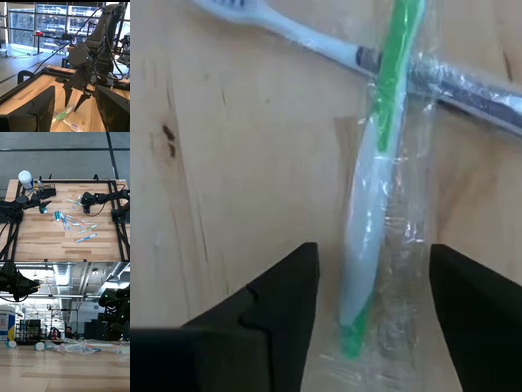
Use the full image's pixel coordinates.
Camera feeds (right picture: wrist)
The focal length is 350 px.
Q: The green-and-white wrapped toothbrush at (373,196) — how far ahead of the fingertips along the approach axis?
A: 0.9 cm
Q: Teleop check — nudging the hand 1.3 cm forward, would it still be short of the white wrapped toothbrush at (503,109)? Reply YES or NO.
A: YES
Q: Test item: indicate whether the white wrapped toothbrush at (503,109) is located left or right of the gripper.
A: right
